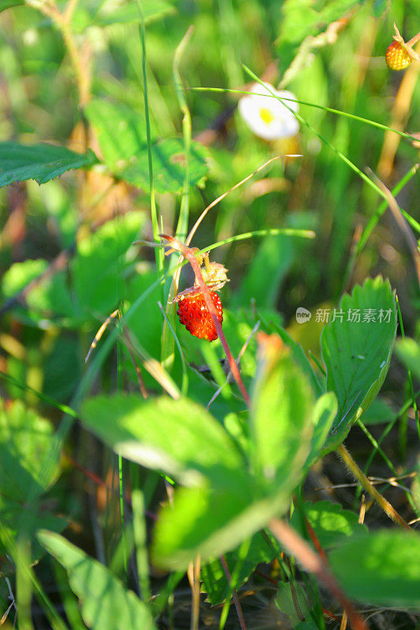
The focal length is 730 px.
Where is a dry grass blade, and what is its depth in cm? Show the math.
Position in the image: (230, 190)
Opposite edges: (185, 241), (297, 153)
Span in pixels = √((297 − 185)² + (241 − 153)²) = 142 px
Physical span ≈ 3.5 cm
Depth = focal length × physical span ÷ span in pixels = 730 × 3.5 ÷ 142 = 18.0 cm
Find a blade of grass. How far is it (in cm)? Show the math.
Position in the image: (184, 205)
Opposite edges: (168, 368), (189, 28)
Span in pixels = √((189 − 168)² + (368 − 28)²) = 341 px
Physical span ≈ 9.0 cm
Depth = focal length × physical span ÷ span in pixels = 730 × 9.0 ÷ 341 = 19.3 cm
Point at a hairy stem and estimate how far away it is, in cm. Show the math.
Position in the image: (370, 487)
Opposite edges: (337, 448), (405, 528)
Span in pixels = √((405 − 337)² + (528 − 448)²) = 105 px
Physical span ≈ 2.5 cm
Depth = focal length × physical span ÷ span in pixels = 730 × 2.5 ÷ 105 = 17.4 cm
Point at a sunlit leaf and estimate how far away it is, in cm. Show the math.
Position in the image: (358, 351)
Opposite edges: (333, 447), (374, 279)
Span in pixels = √((374 − 333)² + (447 − 279)²) = 173 px
Physical span ≈ 4.3 cm
Depth = focal length × physical span ÷ span in pixels = 730 × 4.3 ÷ 173 = 18.1 cm
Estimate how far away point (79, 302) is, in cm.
25.1
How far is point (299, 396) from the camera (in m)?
0.125
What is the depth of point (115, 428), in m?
0.126
